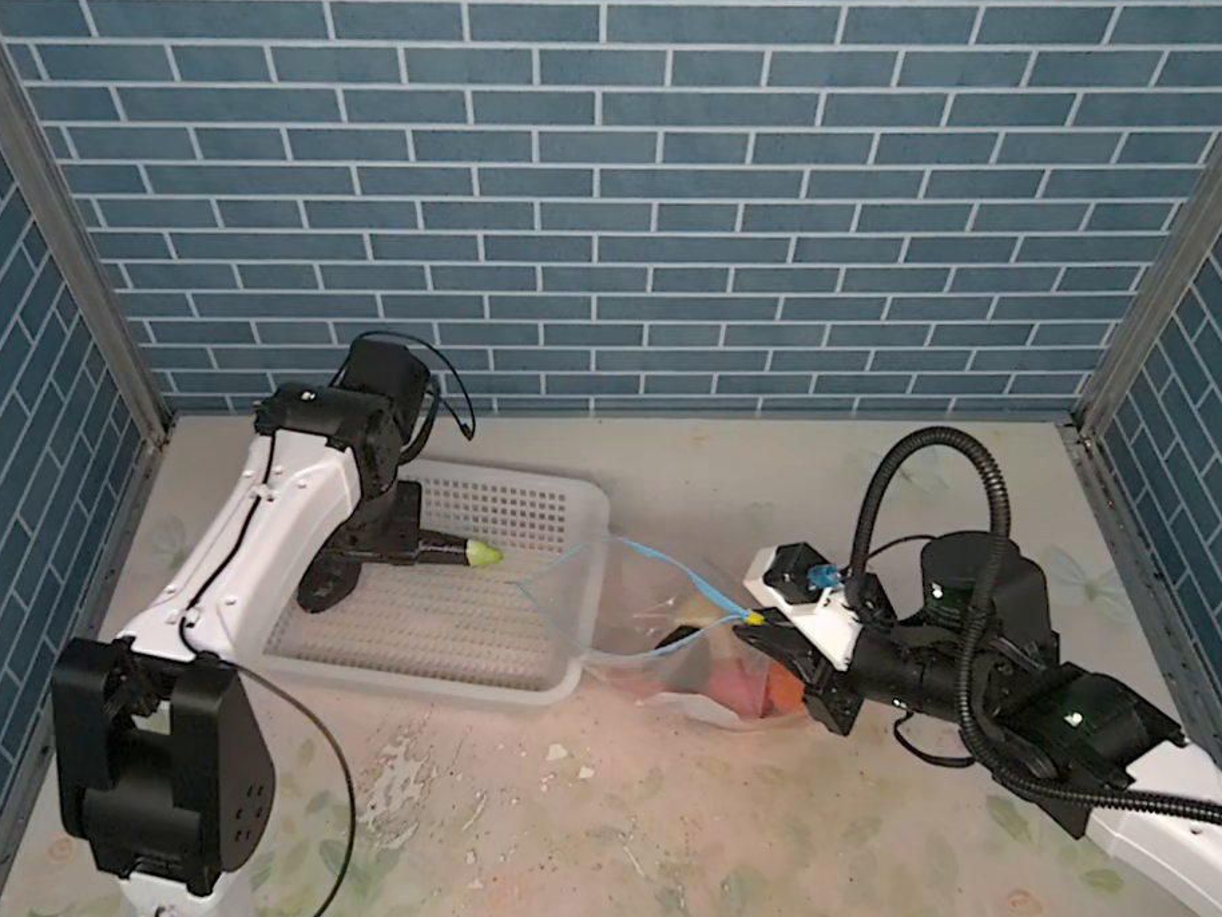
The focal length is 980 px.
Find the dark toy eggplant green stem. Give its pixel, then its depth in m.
(429, 547), 1.060 m
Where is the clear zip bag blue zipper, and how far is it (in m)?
(642, 626), 0.985 m
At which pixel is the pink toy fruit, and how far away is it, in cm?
(745, 683), 79.3 cm
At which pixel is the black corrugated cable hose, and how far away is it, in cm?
(1198, 810), 50.4 cm
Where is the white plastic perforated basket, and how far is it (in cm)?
(487, 634), 54.5 cm
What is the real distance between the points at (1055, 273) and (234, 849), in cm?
102.9
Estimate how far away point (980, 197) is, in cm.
103.9
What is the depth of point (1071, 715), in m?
0.55
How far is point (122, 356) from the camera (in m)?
1.16
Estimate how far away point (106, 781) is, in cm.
50.2
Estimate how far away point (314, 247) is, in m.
1.08
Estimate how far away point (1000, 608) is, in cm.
55.7
